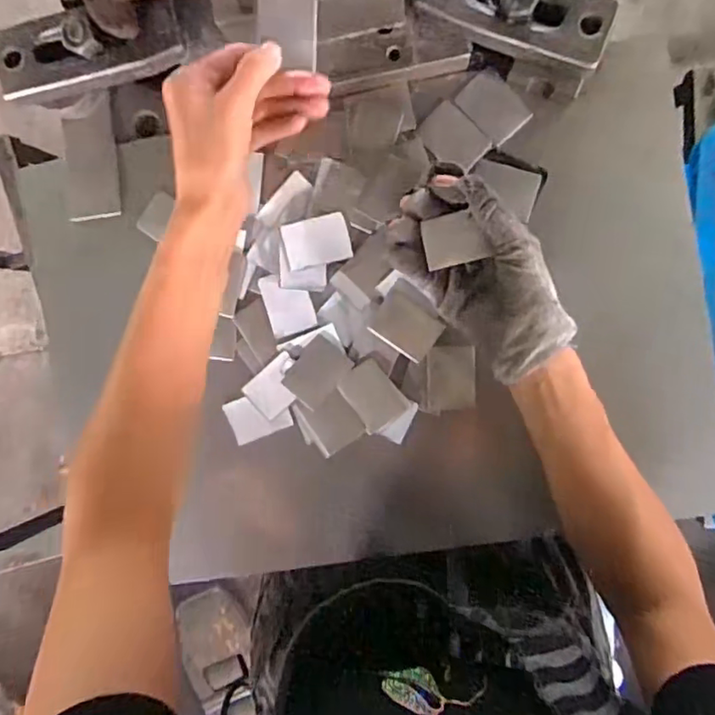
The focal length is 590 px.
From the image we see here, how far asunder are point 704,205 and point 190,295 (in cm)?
42.0

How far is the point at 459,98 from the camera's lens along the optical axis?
43.5cm

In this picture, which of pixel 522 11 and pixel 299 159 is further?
pixel 299 159

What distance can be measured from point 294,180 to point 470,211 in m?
0.138

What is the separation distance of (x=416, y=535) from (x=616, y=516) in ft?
0.497

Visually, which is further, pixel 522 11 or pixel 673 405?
pixel 673 405

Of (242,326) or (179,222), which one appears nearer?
(179,222)

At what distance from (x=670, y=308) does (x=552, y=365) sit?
0.146 m

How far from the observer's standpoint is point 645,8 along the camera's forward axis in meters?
1.191

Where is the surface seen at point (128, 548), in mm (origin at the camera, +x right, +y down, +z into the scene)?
(-119, 99, 307)

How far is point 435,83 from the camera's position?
1.436 feet

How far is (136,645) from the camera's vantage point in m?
0.289

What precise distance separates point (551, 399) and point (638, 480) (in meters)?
0.078

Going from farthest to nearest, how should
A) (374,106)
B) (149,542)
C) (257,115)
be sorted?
(374,106)
(257,115)
(149,542)

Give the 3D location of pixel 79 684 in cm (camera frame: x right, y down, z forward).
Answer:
(-12.6, 14.9, 26.9)

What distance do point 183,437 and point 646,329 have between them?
36.5 centimetres

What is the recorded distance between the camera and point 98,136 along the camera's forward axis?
1.515 feet

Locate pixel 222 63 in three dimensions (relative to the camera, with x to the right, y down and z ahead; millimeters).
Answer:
(-79, -172, 346)

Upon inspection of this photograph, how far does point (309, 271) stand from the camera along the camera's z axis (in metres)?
0.442

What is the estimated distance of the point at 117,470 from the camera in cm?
31.3

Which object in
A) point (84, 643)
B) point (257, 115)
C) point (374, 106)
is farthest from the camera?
point (374, 106)

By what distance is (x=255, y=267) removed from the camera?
1.480ft

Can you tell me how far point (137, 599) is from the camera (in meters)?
0.300
